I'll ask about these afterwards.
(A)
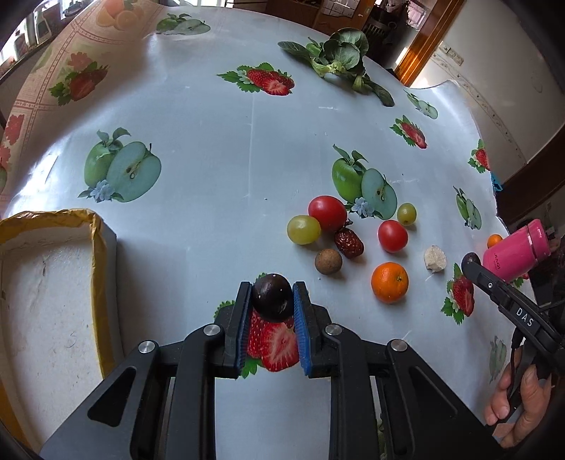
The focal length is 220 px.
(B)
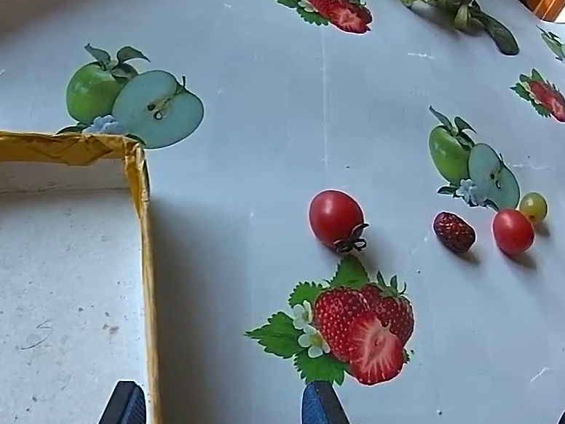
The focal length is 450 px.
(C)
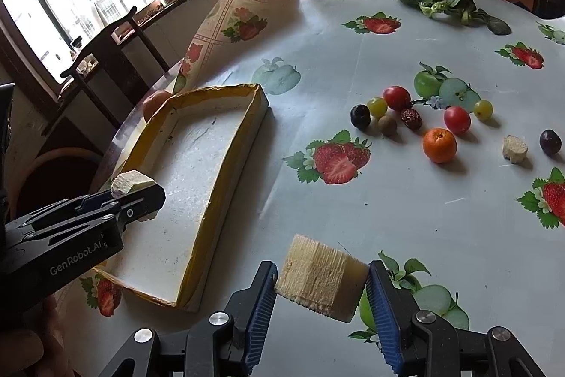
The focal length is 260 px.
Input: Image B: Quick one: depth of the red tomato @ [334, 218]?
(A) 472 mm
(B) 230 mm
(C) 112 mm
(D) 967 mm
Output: B
